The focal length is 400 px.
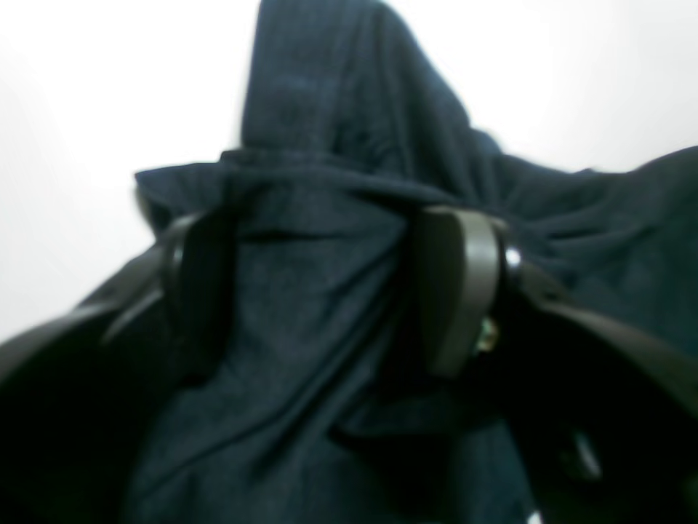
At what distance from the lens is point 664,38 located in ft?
0.60

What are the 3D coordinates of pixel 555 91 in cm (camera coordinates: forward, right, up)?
(16.2, 8.2, 6.8)

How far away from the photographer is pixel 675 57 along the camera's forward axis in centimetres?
18.7

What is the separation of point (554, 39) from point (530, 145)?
4.3 centimetres

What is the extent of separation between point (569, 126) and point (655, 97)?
0.06m

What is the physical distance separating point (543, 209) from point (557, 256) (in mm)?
18

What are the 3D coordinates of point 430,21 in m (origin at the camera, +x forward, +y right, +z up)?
(0.134, 0.027, 0.081)

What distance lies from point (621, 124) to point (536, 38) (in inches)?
2.25

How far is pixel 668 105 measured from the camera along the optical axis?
0.622 feet

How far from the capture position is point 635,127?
179 millimetres

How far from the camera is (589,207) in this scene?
156 mm

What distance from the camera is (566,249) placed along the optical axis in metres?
0.15

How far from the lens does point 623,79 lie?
0.18 meters

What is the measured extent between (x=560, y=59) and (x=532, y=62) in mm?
15

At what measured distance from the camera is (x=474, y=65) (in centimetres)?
14.6

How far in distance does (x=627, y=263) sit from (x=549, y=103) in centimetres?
7.0

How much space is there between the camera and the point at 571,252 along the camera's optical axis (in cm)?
15.1

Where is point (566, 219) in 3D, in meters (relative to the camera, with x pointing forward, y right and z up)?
(0.153, 0.082, 0.016)
